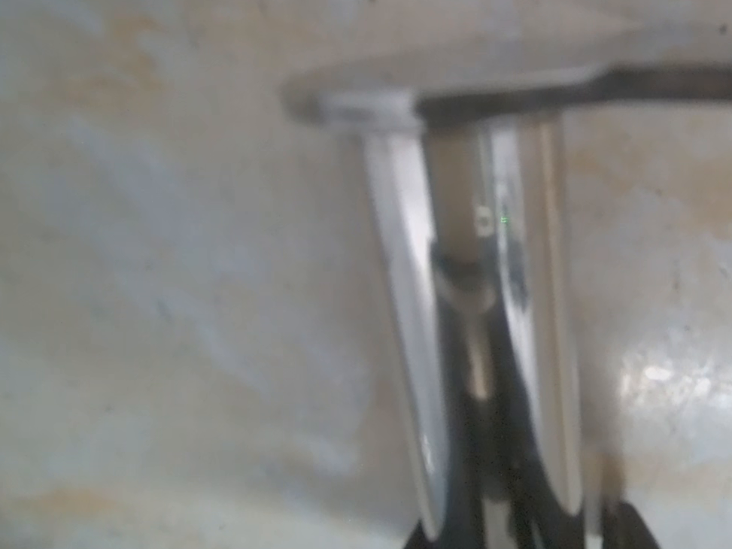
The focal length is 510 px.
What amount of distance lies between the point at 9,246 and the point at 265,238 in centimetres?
3.6

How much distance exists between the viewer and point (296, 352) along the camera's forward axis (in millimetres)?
87

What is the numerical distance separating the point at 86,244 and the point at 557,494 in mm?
78

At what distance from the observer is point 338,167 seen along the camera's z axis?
0.233ft

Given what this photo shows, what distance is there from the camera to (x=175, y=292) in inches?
3.41

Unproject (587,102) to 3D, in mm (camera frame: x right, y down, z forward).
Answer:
(28, -21, 59)

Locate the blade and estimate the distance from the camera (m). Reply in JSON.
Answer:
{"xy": [481, 66], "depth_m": 0.059}

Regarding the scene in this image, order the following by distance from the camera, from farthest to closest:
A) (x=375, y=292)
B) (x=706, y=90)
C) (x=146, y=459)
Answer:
(x=146, y=459)
(x=375, y=292)
(x=706, y=90)

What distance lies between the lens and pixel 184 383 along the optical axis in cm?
9.4

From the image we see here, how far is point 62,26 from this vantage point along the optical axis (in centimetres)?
7.2

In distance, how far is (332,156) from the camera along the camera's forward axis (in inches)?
2.78

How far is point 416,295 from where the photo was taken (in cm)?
7.5

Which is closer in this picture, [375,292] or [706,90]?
[706,90]

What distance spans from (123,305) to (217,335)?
0.045ft

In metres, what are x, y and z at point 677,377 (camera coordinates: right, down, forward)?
(0.051, 0.017, 0.075)

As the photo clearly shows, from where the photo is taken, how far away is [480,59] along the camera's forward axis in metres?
0.059

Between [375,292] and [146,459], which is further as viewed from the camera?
[146,459]

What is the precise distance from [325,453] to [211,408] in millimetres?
20
